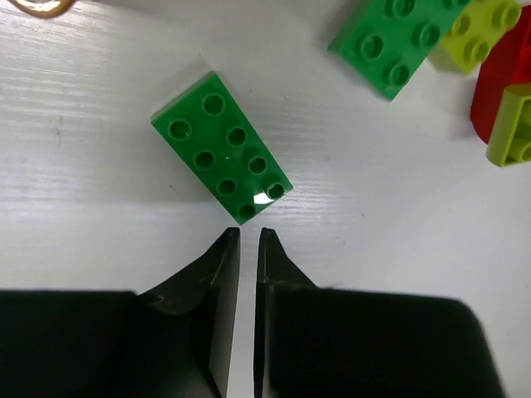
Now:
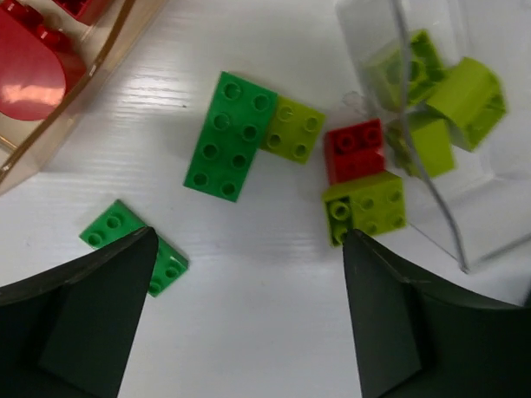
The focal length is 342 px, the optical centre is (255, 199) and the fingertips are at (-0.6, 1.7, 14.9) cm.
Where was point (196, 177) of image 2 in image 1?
[370, 40]
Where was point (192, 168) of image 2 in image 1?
[363, 26]
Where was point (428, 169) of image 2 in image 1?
out of view
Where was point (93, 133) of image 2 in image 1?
out of view
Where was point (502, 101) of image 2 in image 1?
out of view
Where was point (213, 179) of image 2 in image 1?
[388, 52]
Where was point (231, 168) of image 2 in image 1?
[416, 42]
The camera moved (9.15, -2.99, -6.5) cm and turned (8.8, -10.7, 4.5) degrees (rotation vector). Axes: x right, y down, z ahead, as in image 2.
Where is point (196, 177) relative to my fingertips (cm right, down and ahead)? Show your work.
Match in image 1: (370, 40)
Lens distortion: small
Corrected for the turn = (370, 40) rotated by (-8.8, 10.7, -4.5) degrees = (425, 79)
Parallax in x = 425 − 196 = 229 px
Pixels from centre = 425 − 255 = 170 px
Depth = (focal length × move right − pixels from centre × move ahead) ÷ parallax = (342 × 9.15 − 170 × (-6.5)) ÷ 229 = (3129.3 − (-1105)) ÷ 229 = 4234.3 ÷ 229 = 18.5 cm
Right of the camera = (x − centre x) × depth ÷ focal length = (196 − 255) × 18.5 ÷ 342 = -3.2 cm
Down from the camera = (y − centre y) × depth ÷ focal length = (177 − 199) × 18.5 ÷ 342 = -1.2 cm
From the fingertips = (right, down, depth) − fingertips = (-3.2, -1.2, 18.5) − (-0.6, 1.7, 14.9) = (-2.6, -2.9, 3.6) cm
Would closing now pinch that exact spot? no
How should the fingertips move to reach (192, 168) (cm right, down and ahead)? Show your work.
Match in image 1: (363, 26)
Lens distortion: small
Corrected for the turn = (363, 26) rotated by (-8.8, 10.7, -4.5) degrees = (416, 67)
Parallax in x = 416 − 192 = 224 px
Pixels from centre = 416 − 255 = 161 px
Depth = (focal length × move right − pixels from centre × move ahead) ÷ parallax = (342 × 9.15 − 161 × (-6.5)) ÷ 224 = (3129.3 − (-1046.5)) ÷ 224 = 4175.8 ÷ 224 = 18.6 cm
Right of the camera = (x − centre x) × depth ÷ focal length = (192 − 255) × 18.6 ÷ 342 = -3.4 cm
Down from the camera = (y − centre y) × depth ÷ focal length = (168 − 199) × 18.6 ÷ 342 = -1.7 cm
From the fingertips = (right, down, depth) − fingertips = (-3.4, -1.7, 18.6) − (-0.6, 1.7, 14.9) = (-2.8, -3.4, 3.7) cm
Would closing now pinch that exact spot? no
